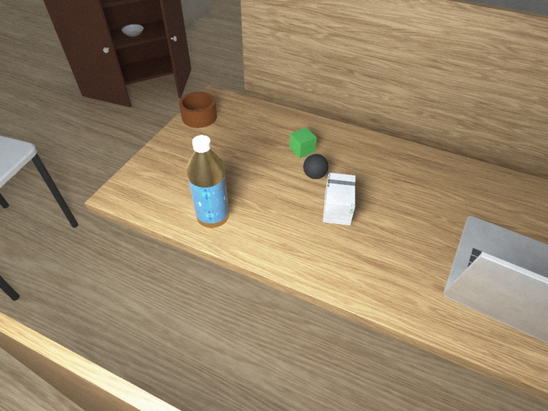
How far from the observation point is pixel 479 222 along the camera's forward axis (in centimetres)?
79.8

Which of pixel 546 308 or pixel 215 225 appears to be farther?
pixel 215 225

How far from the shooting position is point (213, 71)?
267.2 centimetres

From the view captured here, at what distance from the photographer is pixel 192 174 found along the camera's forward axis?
2.272ft

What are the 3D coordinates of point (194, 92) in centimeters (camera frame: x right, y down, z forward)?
(-21.0, -29.7, 102.8)

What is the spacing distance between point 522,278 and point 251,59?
41.83 inches

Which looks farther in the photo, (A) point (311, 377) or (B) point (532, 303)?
(A) point (311, 377)

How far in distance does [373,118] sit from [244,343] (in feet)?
3.002

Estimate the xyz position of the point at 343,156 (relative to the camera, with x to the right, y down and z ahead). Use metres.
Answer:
(0.168, -0.119, 0.944)

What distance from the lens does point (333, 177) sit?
80.7 centimetres

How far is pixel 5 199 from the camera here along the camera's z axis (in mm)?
1875

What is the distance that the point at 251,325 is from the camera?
1480 mm

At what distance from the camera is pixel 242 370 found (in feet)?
4.489

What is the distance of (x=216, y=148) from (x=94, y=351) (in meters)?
0.947

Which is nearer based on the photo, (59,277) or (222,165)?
(222,165)

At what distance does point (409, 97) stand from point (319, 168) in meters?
0.499

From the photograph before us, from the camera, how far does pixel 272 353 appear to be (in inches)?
55.49
